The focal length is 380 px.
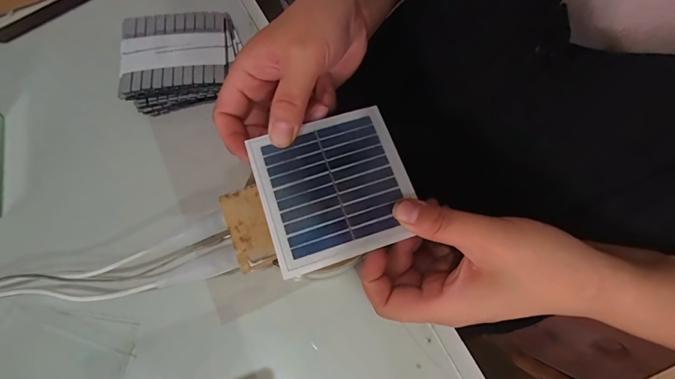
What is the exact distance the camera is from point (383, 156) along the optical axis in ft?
0.833

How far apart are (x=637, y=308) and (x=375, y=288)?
14.2 centimetres

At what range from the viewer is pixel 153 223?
283 mm

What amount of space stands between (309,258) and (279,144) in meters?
0.077

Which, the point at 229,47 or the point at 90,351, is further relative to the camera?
the point at 229,47

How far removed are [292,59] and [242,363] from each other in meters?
0.201

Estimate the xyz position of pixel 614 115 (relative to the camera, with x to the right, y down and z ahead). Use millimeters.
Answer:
(140, -38, 193)

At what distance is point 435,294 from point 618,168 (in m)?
0.117

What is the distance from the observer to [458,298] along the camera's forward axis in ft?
0.693

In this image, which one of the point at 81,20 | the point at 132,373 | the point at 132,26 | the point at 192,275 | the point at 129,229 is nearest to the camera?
the point at 192,275

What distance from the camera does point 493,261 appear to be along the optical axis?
0.208 meters

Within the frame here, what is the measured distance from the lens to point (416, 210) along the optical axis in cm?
22.9

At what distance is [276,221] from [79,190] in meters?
0.175

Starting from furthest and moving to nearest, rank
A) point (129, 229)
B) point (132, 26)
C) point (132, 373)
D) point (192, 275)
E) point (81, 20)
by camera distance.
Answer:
point (81, 20)
point (132, 26)
point (129, 229)
point (132, 373)
point (192, 275)

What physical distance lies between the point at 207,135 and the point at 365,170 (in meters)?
0.147

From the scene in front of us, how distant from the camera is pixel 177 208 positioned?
0.288 meters

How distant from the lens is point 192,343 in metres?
0.257

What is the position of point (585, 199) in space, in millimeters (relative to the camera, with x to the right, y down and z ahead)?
(143, 6, 221)

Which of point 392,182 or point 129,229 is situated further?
point 129,229

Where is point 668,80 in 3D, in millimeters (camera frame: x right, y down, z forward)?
(146, -49, 169)

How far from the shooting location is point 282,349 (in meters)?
0.257

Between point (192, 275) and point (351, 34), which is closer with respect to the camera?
point (192, 275)

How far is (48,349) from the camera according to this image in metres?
0.253
